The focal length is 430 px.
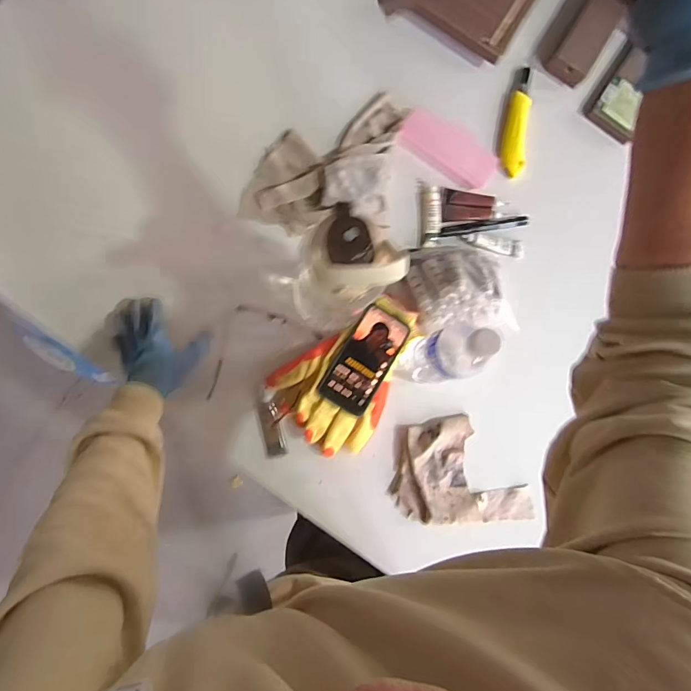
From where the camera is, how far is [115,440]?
1.417 ft

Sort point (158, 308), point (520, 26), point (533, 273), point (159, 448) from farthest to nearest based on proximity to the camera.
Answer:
point (533, 273) → point (520, 26) → point (158, 308) → point (159, 448)

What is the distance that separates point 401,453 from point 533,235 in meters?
0.505

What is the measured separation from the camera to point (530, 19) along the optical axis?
748 mm

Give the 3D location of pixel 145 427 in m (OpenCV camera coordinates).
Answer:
(-0.224, 0.092, 0.460)

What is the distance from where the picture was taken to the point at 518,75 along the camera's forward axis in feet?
2.445

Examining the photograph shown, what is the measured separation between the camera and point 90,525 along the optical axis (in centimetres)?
35.7

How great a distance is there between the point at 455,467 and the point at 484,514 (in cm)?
8.9

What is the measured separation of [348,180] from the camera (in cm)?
65.4

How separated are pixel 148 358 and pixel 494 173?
1.885 feet

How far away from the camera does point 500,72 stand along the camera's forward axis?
0.737 m

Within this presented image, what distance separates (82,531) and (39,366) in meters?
1.264

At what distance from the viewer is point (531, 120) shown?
822 mm

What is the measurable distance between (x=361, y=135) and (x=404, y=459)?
511 millimetres

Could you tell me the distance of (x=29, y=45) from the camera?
628 mm

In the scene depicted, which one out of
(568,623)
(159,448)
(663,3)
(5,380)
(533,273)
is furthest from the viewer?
(5,380)

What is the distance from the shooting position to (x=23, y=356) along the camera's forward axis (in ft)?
4.354

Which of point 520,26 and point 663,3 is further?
point 520,26

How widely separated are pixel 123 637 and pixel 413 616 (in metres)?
0.268

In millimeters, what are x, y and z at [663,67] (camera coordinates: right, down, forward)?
(190, -166, 281)

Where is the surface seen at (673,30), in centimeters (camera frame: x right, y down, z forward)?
(18.7, -17.9, 26.9)

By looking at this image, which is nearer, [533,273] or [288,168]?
[288,168]

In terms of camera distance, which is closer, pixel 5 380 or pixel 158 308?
pixel 158 308
